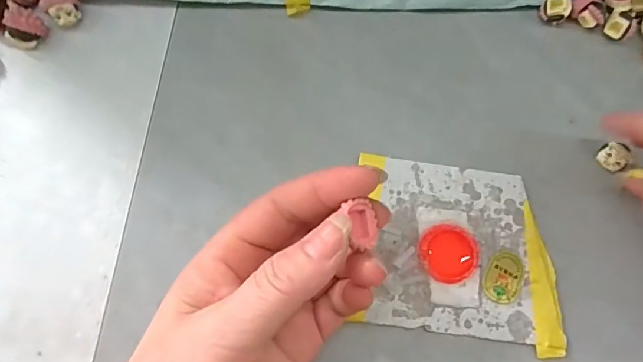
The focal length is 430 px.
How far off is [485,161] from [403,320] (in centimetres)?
10.2

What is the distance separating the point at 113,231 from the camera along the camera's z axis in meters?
0.23

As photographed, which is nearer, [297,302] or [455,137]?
[297,302]

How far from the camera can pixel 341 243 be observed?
0.16 metres

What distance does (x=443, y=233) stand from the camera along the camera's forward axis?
8.86 inches

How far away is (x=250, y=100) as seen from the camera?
0.25 meters

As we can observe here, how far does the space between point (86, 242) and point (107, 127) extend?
6.6 centimetres

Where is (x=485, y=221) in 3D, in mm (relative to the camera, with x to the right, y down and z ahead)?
(90, 22, 235)

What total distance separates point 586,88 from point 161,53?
258mm

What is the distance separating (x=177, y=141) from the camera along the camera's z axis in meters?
0.24

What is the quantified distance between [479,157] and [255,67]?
0.467ft

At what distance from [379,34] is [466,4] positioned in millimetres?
60

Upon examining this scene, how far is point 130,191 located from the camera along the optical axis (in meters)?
0.24

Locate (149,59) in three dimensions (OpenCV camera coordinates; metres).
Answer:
(-0.103, -0.073, 0.258)

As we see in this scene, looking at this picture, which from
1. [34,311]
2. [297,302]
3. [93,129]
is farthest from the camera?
[93,129]

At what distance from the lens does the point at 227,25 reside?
268mm

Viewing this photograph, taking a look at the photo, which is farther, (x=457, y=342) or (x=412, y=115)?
(x=412, y=115)

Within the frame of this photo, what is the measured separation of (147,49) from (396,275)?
0.643 ft

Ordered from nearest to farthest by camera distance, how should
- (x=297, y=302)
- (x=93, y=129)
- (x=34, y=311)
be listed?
(x=297, y=302)
(x=34, y=311)
(x=93, y=129)

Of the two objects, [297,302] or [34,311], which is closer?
[297,302]

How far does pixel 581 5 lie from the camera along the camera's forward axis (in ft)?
0.87

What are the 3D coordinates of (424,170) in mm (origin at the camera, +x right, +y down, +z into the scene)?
(58, -6, 242)

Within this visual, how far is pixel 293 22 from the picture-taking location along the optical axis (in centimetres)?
27.0
